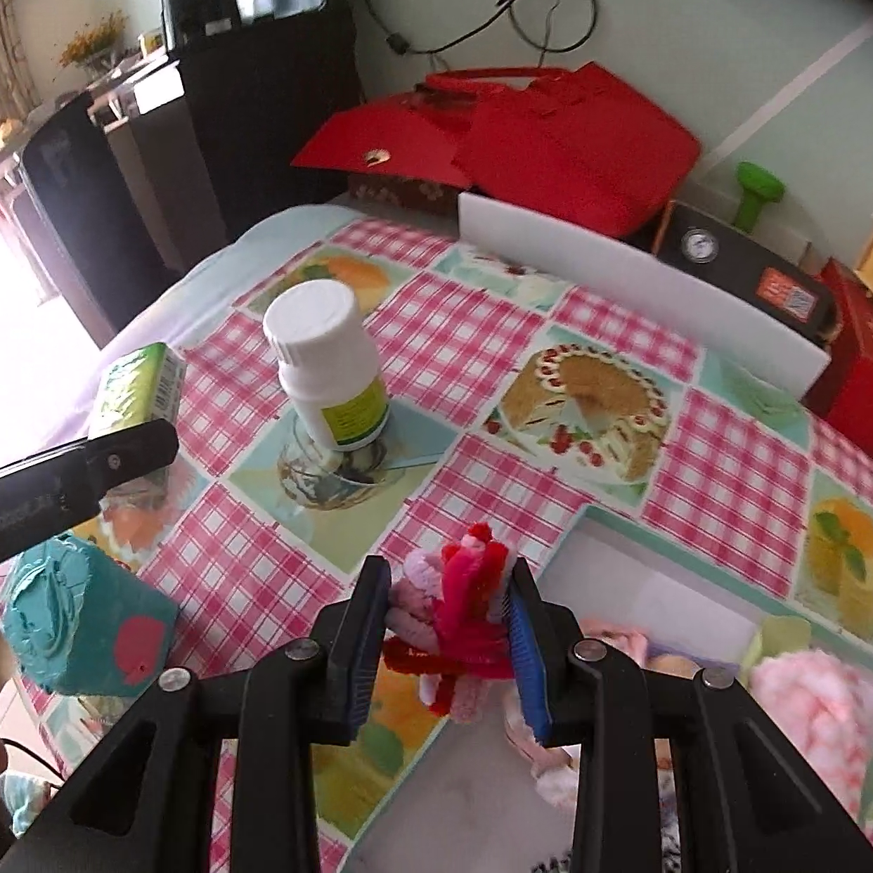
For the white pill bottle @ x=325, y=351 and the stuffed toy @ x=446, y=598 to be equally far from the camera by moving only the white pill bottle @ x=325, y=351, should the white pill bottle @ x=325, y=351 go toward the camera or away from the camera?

Toward the camera

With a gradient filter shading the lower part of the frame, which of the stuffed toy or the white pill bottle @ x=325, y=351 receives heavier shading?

The stuffed toy

